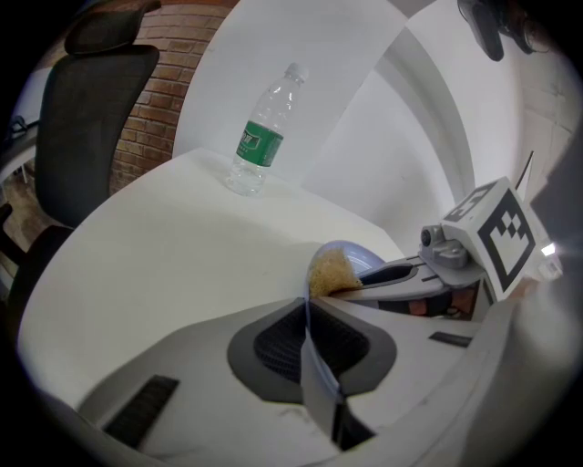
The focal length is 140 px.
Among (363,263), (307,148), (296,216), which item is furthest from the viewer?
(307,148)

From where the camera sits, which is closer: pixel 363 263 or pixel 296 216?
pixel 363 263

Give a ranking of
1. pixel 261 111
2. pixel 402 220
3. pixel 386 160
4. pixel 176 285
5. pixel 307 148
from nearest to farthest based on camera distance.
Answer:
pixel 176 285
pixel 261 111
pixel 307 148
pixel 386 160
pixel 402 220

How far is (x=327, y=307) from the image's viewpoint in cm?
9.0

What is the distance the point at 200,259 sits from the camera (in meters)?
0.123

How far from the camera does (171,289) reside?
89mm

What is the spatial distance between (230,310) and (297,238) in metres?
0.151

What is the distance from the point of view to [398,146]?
52.5cm

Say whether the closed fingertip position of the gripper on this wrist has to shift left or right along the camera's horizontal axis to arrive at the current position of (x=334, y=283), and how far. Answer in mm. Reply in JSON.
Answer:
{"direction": "right", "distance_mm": 30}

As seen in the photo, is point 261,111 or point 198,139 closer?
point 261,111

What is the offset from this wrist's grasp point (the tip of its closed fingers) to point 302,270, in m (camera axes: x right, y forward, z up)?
(0.003, 0.074, 0.000)

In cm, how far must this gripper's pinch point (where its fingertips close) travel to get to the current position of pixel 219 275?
8.4

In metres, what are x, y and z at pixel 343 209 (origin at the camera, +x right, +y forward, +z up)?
(0.184, 0.500, 0.085)

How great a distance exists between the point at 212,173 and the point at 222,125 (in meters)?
0.164

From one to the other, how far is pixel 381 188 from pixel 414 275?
29.41 inches

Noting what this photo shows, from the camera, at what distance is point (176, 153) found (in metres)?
0.288

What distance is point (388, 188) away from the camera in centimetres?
68.1

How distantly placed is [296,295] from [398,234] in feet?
3.874

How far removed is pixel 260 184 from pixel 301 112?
236mm

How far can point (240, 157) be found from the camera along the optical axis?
7.62 inches

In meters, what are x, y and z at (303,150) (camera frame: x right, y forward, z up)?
(0.024, 0.356, 0.229)

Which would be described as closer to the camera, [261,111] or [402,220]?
[261,111]

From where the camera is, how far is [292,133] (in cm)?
32.2

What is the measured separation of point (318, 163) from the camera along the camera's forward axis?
557 millimetres

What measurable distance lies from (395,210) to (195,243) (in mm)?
1040

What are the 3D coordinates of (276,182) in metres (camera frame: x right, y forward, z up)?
(-0.051, 0.361, 0.133)
